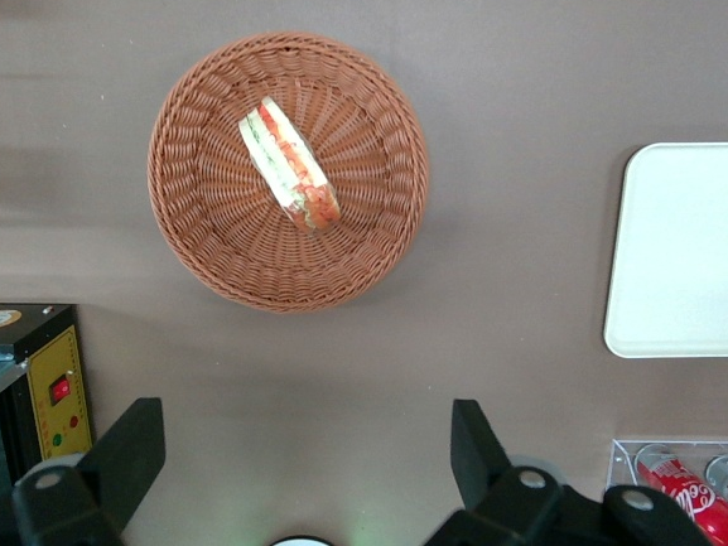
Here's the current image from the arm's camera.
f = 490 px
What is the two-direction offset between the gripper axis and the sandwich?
Roughly 4.2cm to the left and 8.2cm up.
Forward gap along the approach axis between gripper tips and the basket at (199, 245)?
About 39.3cm along the axis.
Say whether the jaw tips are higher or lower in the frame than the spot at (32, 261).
The jaw tips are lower in the frame.
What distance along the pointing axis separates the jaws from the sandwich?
Approximately 31.6cm.
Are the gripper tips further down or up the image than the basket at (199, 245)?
The gripper tips are further down in the image.
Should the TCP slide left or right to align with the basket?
Left for the basket.
